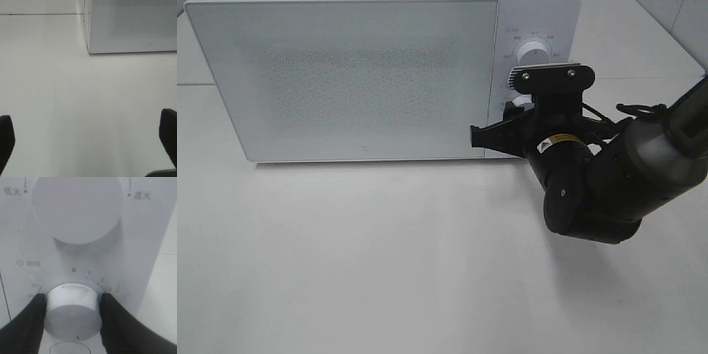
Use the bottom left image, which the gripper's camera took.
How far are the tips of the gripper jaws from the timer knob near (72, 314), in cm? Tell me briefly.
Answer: Straight-line range from the fingertips to the timer knob near (72, 314): 1.2 cm.
